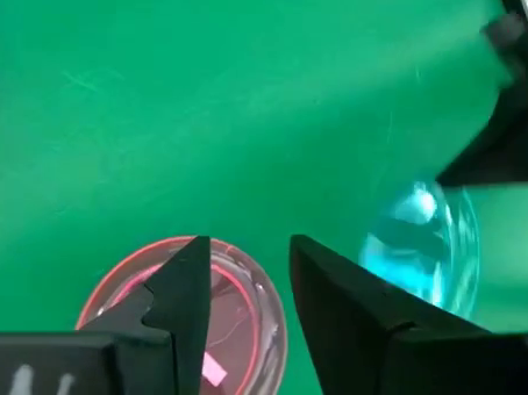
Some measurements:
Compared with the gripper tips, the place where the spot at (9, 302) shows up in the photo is lower.
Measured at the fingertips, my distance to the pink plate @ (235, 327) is 0.197 meters.
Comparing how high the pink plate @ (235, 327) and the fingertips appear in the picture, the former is lower.
